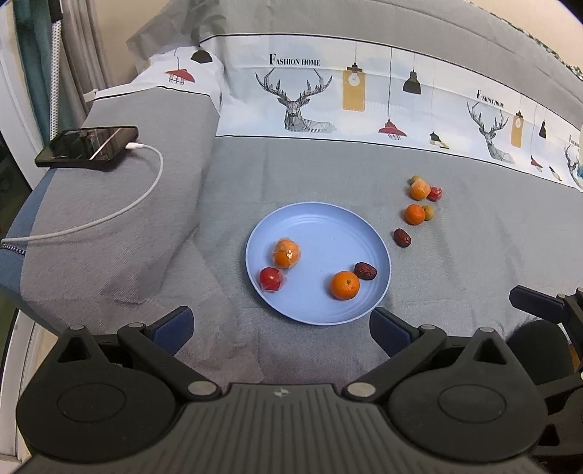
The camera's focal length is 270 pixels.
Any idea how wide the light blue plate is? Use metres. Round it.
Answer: 0.20
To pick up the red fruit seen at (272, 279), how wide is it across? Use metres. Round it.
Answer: 0.03
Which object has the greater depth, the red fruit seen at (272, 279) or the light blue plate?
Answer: light blue plate
